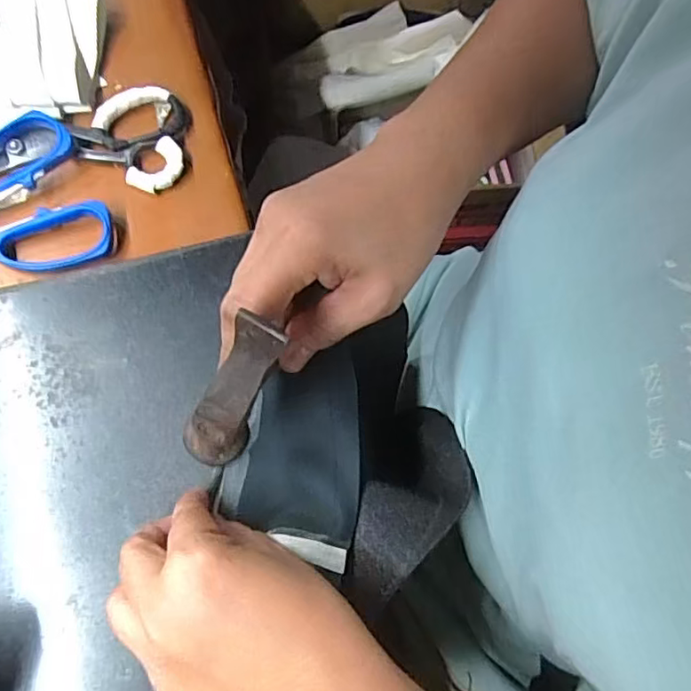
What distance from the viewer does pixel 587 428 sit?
0.828 ft

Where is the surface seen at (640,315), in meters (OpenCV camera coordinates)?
(0.118, -0.011, 0.239)

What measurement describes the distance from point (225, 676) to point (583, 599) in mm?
151

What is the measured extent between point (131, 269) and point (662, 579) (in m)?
0.311

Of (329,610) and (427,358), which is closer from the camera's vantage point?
(329,610)

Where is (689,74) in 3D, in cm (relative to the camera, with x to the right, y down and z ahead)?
(13.1, -10.2, 23.3)

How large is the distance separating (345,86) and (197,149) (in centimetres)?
40.3

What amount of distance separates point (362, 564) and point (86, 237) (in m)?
0.265

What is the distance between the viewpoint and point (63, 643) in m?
0.286

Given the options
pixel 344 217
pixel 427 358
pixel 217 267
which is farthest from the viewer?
pixel 427 358

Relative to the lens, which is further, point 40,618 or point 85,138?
point 85,138

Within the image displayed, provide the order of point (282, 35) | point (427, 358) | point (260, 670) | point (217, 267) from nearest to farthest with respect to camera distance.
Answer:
point (260, 670) → point (217, 267) → point (427, 358) → point (282, 35)

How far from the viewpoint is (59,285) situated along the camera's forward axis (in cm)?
34.3

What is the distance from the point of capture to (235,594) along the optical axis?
220 millimetres

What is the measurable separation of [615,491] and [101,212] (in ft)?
1.076

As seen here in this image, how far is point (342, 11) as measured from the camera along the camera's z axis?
0.812 meters

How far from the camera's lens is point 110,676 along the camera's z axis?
284mm

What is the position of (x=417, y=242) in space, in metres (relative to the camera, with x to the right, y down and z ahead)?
(0.032, -0.045, 0.266)

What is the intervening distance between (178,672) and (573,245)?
243 millimetres

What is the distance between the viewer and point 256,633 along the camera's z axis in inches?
8.53

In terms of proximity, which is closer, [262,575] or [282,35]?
[262,575]

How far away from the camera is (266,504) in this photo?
1.024ft

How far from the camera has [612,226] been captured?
0.803 ft
